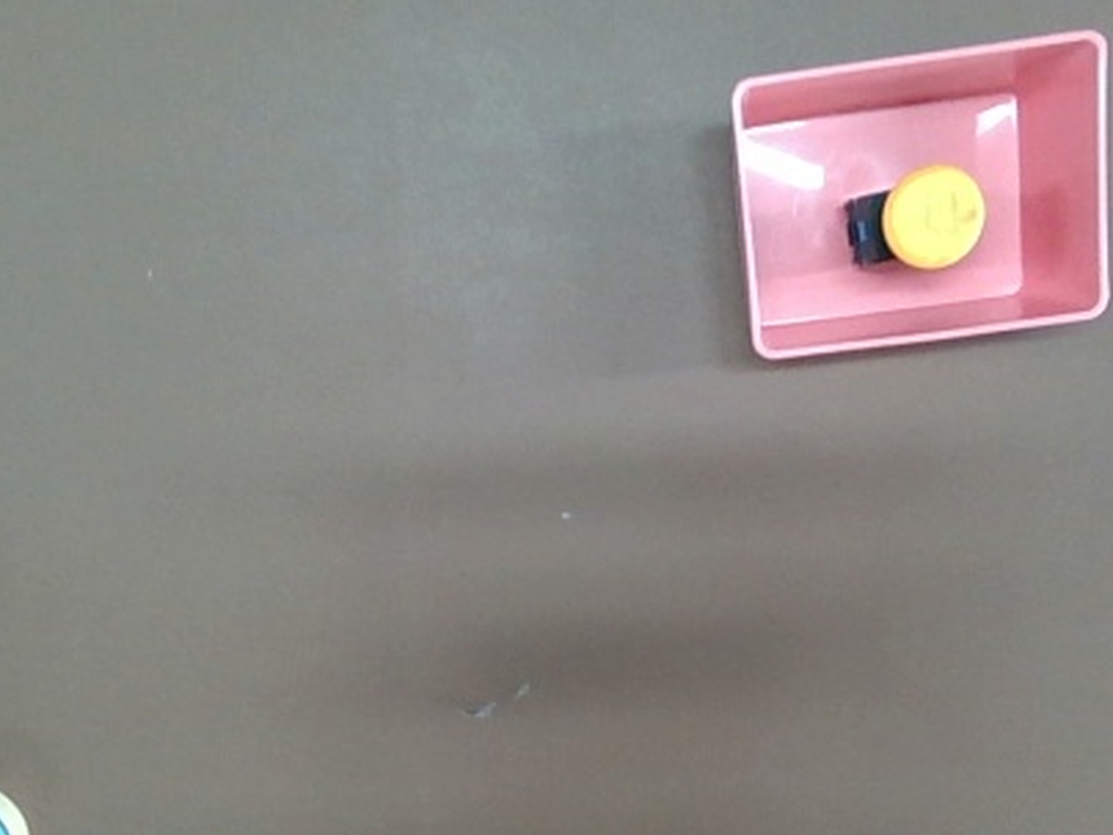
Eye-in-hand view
To shove the pink bin located at <1012, 114> toward the middle of the image, which side of it do you press on, left or right?
[A] right [B] left
A
Pulling the yellow button located at <932, 219> to centre it in the picture: is the trailing edge its left or right side?
[A] right [B] left
A
If the camera rolled a full turn around its lens axis, which side of the image would the yellow button located at <932, 219> be on, right or left?
[A] left [B] right
B
